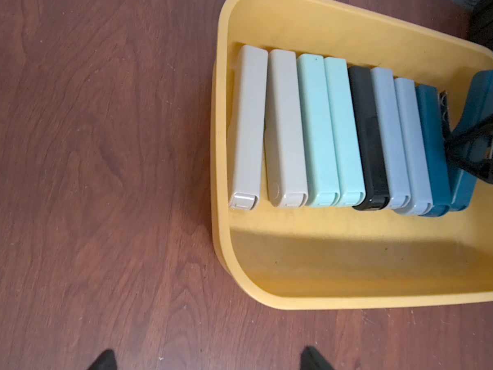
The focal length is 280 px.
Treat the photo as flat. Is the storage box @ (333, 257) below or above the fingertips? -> above
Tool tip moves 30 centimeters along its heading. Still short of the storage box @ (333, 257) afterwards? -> no
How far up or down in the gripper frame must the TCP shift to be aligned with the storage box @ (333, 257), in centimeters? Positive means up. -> -9.2
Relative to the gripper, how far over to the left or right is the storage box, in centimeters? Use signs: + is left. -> -12.4
